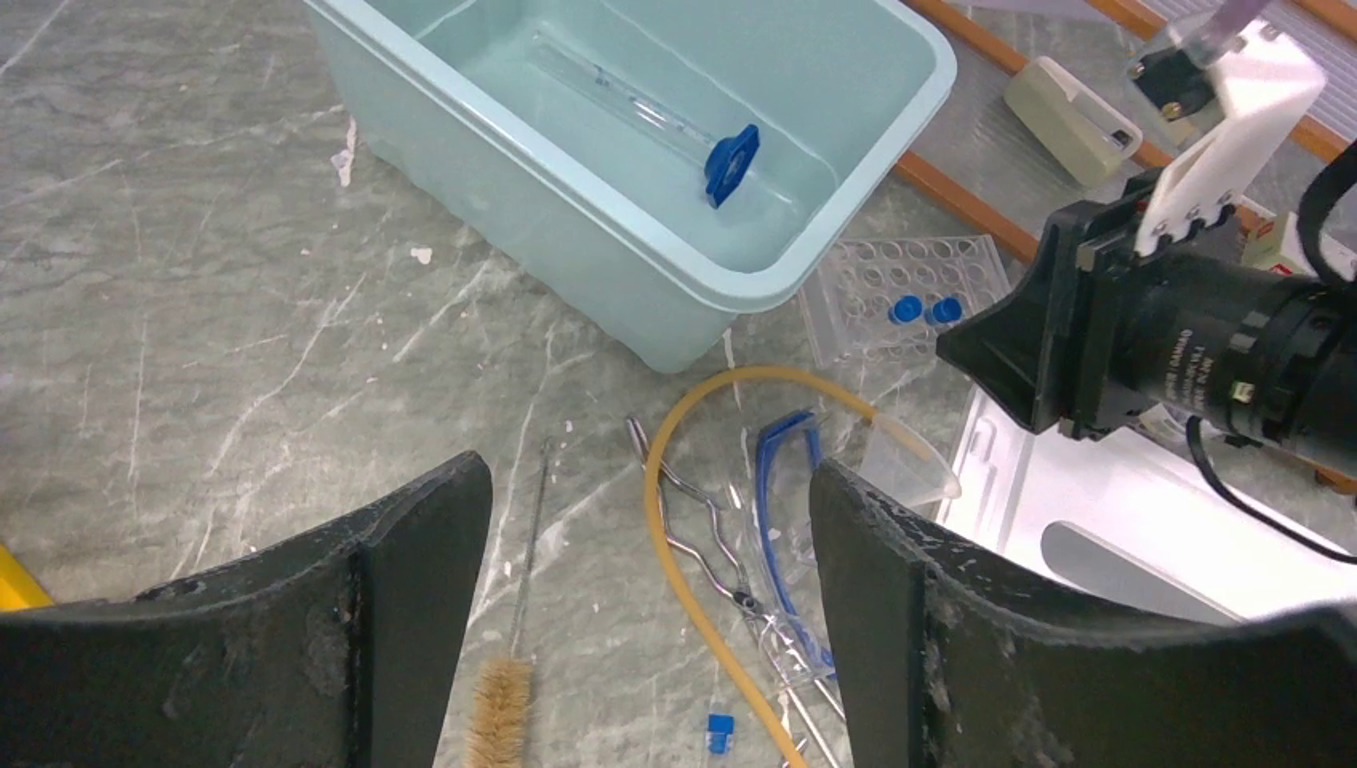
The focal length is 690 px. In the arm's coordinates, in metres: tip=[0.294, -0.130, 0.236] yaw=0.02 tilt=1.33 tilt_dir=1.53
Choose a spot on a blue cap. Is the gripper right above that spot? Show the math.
Blue cap: pixel (730, 162)
Spot straight below the gripper: (561, 606)
Error right in the image ≈ 0.078 m
Error up in the image ≈ 0.262 m
Image right, in the arm's axes = (cos(yaw), sin(yaw)) = (cos(0.02), sin(0.02)) = (1.000, 0.020)
Image up, in the arm's axes = (-sin(yaw), cos(yaw)) = (-0.020, 1.000)
Move = error right × image right + error up × image up = 0.078 × (1.000, 0.020) + 0.262 × (-0.020, 1.000) = (0.073, 0.264) m
Goal = tip + move = (0.294, -0.130) + (0.073, 0.264) = (0.367, 0.134) m
Length of the move = √(0.073² + 0.264²) = 0.274 m
Lined up (within 0.02 m)? 0.274 ≥ 0.02, so no
